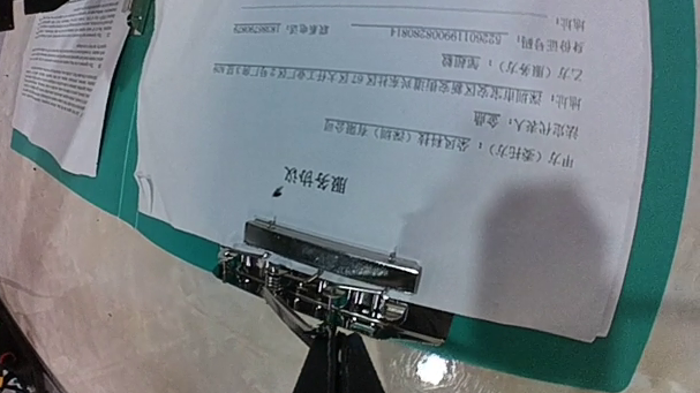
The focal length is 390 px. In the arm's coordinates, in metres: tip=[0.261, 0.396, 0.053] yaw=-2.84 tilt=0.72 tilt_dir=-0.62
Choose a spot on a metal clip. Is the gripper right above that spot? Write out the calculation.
Metal clip: pixel (331, 261)
Going straight down, the gripper lands at: (374, 321)
Error right in the image ≈ -0.015 m
Error up in the image ≈ 0.019 m
Image right, in the arm's axes = (cos(yaw), sin(yaw)) = (cos(-2.84), sin(-2.84)) = (-0.955, -0.297)
Image up, in the arm's axes = (-sin(yaw), cos(yaw)) = (0.297, -0.955)
Move = error right × image right + error up × image up = -0.015 × (-0.955, -0.297) + 0.019 × (0.297, -0.955) = (0.020, -0.014) m
Target = tip + move = (0.261, 0.396) + (0.020, -0.014) = (0.281, 0.382) m
Distance to move = √(0.020² + (-0.014)²) = 0.024 m
Lined up (within 0.02 m)? 0.024 ≥ 0.02, so no
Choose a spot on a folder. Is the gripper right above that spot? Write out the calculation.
Folder: pixel (654, 103)
Going straight down, the gripper lands at: (374, 321)
Error right in the image ≈ 0.090 m
Error up in the image ≈ 0.063 m
Image right, in the arm's axes = (cos(yaw), sin(yaw)) = (cos(-2.84), sin(-2.84)) = (-0.955, -0.297)
Image up, in the arm's axes = (-sin(yaw), cos(yaw)) = (0.297, -0.955)
Move = error right × image right + error up × image up = 0.090 × (-0.955, -0.297) + 0.063 × (0.297, -0.955) = (-0.067, -0.087) m
Target = tip + move = (0.261, 0.396) + (-0.067, -0.087) = (0.194, 0.309) m
Distance to move = √((-0.067)² + (-0.087)²) = 0.110 m
Lined up (within 0.02 m)? 0.110 ≥ 0.02, so no
